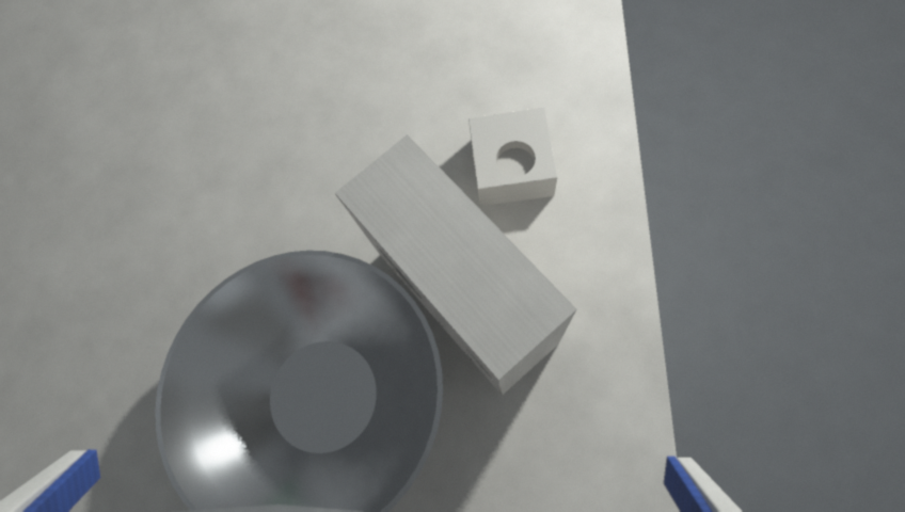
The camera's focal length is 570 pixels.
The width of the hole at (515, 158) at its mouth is 3.3 cm.
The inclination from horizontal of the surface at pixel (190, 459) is 50 deg.
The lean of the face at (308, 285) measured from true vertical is 43 deg.
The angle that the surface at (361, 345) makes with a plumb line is 48 deg.
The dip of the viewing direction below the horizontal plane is 72 deg.
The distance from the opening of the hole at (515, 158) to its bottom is 1.3 cm.
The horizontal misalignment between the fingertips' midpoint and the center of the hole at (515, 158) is 23.1 cm.
